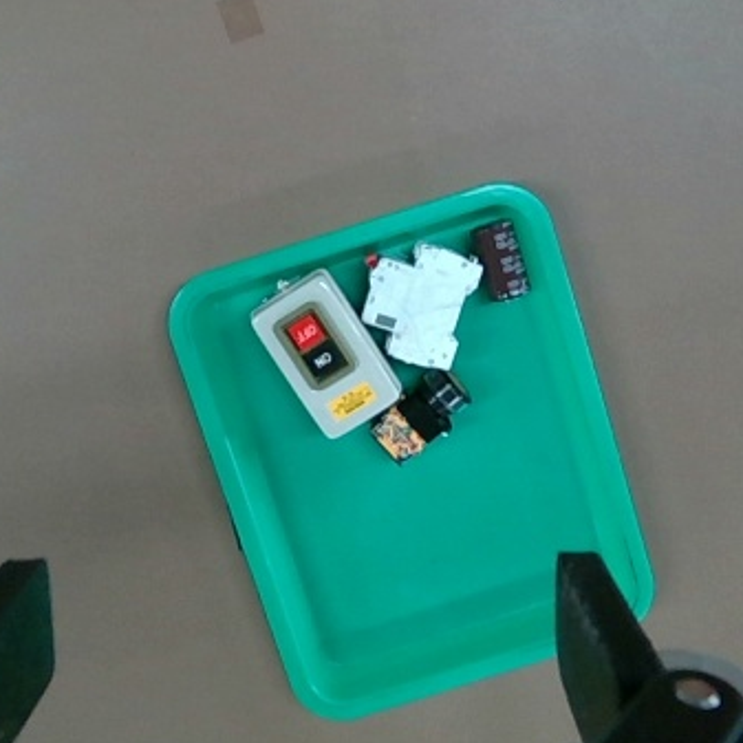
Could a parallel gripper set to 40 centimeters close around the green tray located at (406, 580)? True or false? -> true
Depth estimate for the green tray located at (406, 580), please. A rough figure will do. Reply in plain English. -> The camera is 61 centimeters from the green tray located at (406, 580).
